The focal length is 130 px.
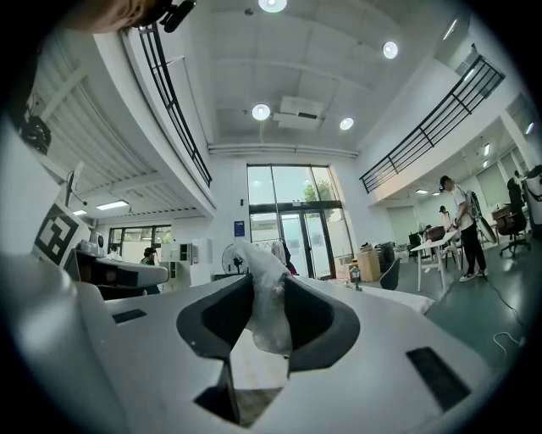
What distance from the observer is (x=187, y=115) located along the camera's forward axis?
89.25 inches

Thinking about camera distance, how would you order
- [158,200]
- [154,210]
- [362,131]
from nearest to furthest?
[158,200] → [154,210] → [362,131]

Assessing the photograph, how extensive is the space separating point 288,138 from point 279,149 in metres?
0.93

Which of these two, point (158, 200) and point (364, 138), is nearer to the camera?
point (158, 200)

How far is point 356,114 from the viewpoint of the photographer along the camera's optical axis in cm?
368.5

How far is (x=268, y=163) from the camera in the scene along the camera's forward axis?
4.76m

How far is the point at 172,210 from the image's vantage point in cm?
346.8

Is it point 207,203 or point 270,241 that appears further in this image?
point 270,241

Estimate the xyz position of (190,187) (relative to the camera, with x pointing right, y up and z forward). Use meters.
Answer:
(-1.521, 0.505, 2.135)

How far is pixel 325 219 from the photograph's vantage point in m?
4.39

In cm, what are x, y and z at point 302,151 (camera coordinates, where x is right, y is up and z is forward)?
(120.0, 246.0, 460.5)

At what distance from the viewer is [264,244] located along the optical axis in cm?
366.0

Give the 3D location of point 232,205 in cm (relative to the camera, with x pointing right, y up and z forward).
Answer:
(-121.1, 28.5, 385.2)

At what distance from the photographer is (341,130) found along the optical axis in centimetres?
451.8

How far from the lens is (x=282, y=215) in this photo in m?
4.28

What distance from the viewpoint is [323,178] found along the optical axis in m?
5.05

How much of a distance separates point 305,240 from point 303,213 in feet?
3.11

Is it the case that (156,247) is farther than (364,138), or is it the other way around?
(364,138)

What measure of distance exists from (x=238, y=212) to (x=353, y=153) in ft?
17.85

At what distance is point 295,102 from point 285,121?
72.0 cm

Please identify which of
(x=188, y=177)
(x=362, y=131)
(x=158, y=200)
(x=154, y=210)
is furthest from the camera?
(x=362, y=131)

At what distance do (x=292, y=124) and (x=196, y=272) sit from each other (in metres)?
5.30

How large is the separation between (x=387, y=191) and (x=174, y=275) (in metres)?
6.91
